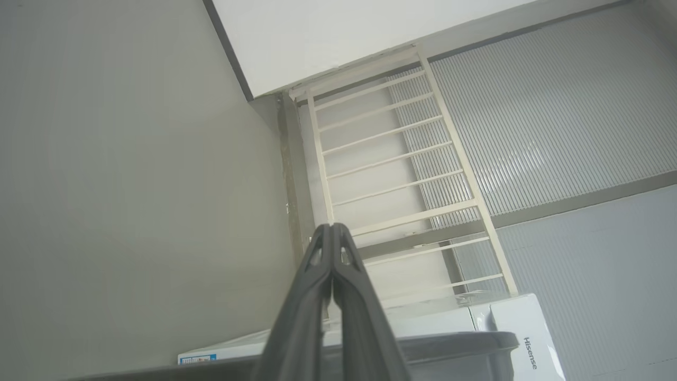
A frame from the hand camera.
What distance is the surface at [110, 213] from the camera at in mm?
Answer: 533mm
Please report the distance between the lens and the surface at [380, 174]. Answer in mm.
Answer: 1406mm
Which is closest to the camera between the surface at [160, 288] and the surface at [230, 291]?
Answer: the surface at [160, 288]
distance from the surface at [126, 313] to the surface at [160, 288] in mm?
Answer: 88mm
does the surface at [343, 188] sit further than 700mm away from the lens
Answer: yes
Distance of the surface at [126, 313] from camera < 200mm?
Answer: no
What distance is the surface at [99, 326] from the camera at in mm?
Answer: 452mm
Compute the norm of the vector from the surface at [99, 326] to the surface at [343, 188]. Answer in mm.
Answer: 1128mm
